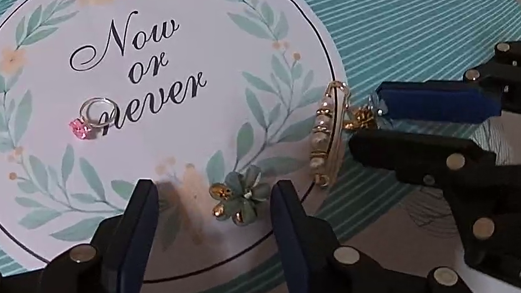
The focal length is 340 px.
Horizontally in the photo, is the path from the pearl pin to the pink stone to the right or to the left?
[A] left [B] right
A
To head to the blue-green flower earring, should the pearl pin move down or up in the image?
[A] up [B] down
B
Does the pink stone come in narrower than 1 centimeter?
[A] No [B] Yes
A
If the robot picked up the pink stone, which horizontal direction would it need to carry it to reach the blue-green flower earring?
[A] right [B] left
A
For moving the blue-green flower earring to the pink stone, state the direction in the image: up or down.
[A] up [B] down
A
